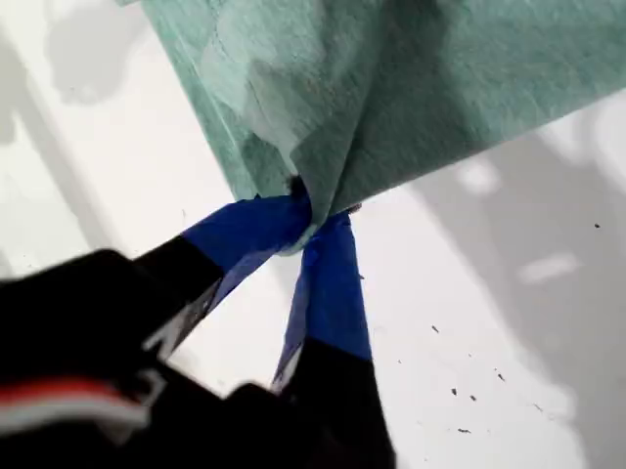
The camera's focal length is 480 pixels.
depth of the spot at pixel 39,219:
38.0 cm
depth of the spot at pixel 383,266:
21.9 cm
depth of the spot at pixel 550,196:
16.5 cm
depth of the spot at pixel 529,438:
23.2 cm
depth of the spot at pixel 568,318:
18.7 cm
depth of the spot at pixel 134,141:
26.5 cm
